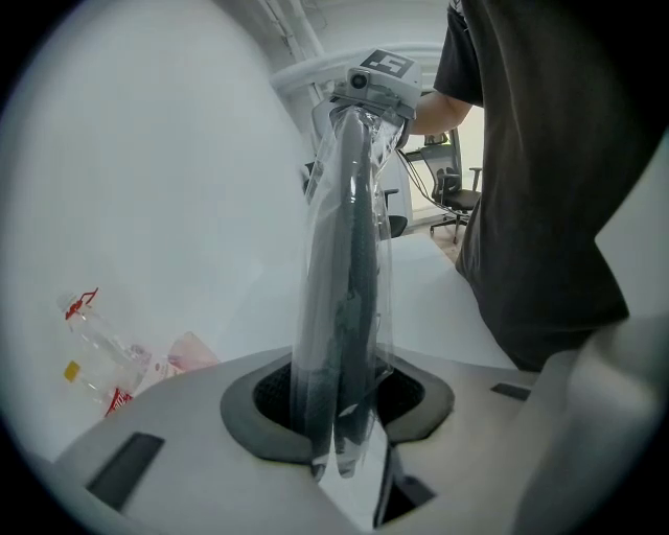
Input: How far does pixel (268, 125) lie from the point of view of this shot (inches)?
Output: 31.5
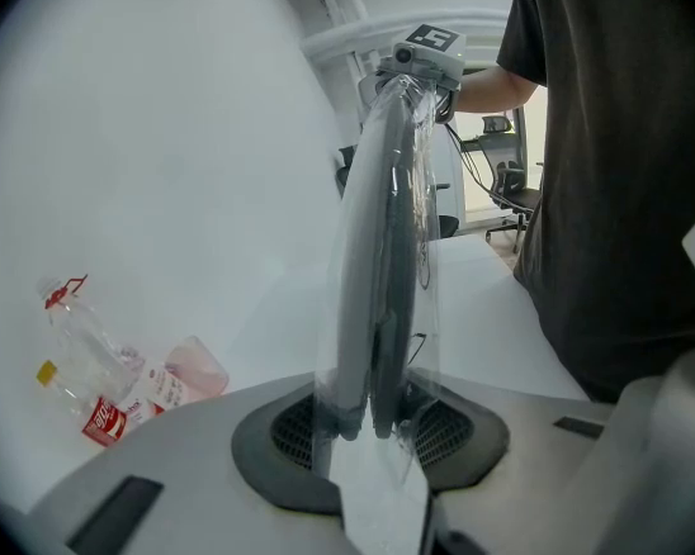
Input: How far does pixel (311, 180) lie from the point of view of this shot (inches)?
Output: 36.9
